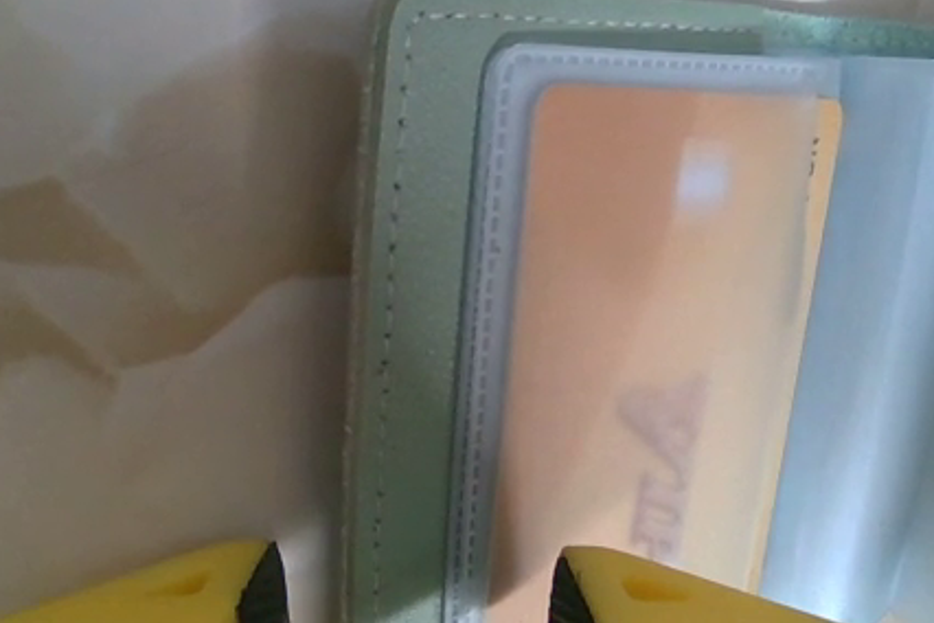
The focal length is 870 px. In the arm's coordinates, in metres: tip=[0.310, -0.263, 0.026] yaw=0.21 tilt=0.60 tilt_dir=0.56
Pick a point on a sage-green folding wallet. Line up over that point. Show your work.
Sage-green folding wallet: pixel (441, 27)
Going straight down, the gripper lands at: (418, 585)
Offset right in the image ≈ 0.002 m
Offset up in the image ≈ 0.058 m
Image right, in the arm's axes = (cos(yaw), sin(yaw)) = (cos(0.21), sin(0.21)) = (0.978, 0.208)
Image up, in the arm's axes = (-sin(yaw), cos(yaw)) = (-0.208, 0.978)
Move = offset right * image right + offset up * image up = 0.002 * (0.978, 0.208) + 0.058 * (-0.208, 0.978) = (-0.010, 0.057) m
Target = tip + move = (0.310, -0.263) + (-0.010, 0.057) = (0.300, -0.206) m
Distance to move = sqrt((-0.010)^2 + 0.057^2) = 0.058 m
Lined up before the move (within 0.02 m)? 0.058 >= 0.02, so no
